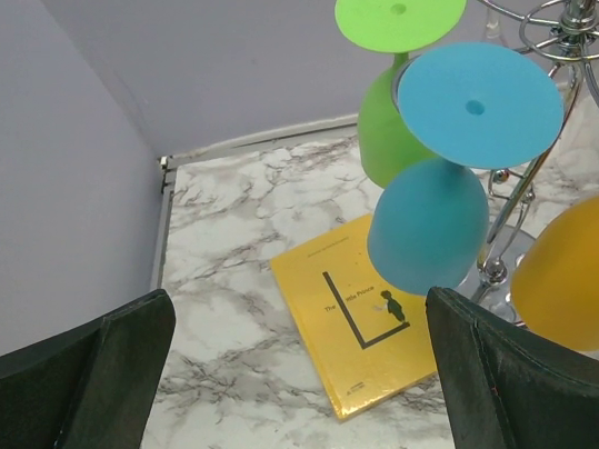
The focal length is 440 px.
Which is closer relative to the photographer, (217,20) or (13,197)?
(13,197)

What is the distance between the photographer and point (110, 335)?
0.105 m

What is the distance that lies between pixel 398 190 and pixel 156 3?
43.8cm

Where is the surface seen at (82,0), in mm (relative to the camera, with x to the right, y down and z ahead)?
(-258, -267, 541)

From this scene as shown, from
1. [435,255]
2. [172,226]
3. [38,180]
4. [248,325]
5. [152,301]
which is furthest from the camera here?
[172,226]

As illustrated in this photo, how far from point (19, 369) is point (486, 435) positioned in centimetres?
9.8

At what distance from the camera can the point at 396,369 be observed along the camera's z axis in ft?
1.491

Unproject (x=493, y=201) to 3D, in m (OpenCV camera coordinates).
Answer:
(0.255, -0.030, 0.559)

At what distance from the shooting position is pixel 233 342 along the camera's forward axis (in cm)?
52.5

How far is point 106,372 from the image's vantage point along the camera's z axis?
102 mm

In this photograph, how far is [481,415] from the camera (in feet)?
0.322

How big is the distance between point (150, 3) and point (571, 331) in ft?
1.856

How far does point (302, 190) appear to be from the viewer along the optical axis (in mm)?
635

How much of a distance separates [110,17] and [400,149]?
0.443m

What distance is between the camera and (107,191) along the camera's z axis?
58.7 cm

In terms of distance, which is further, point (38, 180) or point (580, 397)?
point (38, 180)

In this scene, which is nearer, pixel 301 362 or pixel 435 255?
pixel 435 255

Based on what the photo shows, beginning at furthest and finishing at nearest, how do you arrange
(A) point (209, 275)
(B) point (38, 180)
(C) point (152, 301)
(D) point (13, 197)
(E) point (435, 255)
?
(A) point (209, 275) → (B) point (38, 180) → (D) point (13, 197) → (E) point (435, 255) → (C) point (152, 301)

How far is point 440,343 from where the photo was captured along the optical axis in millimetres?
132

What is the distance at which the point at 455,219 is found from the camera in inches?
10.14

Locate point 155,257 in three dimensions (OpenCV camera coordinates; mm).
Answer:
(-209, 48, 640)

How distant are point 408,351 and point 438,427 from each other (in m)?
0.080

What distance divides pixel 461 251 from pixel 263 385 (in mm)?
307
